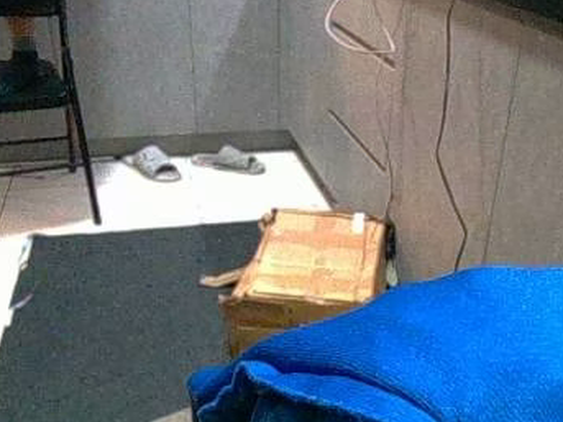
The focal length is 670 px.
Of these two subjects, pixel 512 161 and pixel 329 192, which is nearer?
pixel 512 161

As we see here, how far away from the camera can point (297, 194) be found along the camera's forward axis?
73.92 inches

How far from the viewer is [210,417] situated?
0.351 ft

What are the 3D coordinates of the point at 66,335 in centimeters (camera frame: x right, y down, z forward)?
(-41.3, 24.4, 134.4)

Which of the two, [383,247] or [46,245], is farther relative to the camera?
[46,245]

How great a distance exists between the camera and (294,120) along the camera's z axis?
202.7 cm

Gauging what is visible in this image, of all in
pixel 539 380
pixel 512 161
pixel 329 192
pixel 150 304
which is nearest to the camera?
pixel 539 380

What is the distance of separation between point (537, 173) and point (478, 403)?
90.2 centimetres

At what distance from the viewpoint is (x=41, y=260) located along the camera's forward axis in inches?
61.65

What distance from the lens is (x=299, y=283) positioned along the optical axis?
120.5 cm

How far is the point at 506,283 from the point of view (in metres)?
0.102

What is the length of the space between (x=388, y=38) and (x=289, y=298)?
0.573 m

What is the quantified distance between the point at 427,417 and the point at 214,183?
6.090 ft

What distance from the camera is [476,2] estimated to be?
3.439 feet

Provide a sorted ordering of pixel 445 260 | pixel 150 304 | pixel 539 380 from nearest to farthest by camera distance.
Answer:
pixel 539 380, pixel 445 260, pixel 150 304

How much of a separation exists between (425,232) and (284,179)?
75.5cm

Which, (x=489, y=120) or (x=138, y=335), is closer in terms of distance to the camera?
(x=489, y=120)

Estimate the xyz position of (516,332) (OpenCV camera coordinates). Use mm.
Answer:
(33, 17, 90)

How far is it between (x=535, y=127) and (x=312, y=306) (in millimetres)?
486

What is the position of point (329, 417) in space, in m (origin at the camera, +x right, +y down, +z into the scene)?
(0.006, 0.026, 0.082)

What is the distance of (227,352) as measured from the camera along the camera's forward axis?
1303 millimetres

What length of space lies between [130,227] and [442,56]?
89.4 centimetres

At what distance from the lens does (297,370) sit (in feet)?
0.299
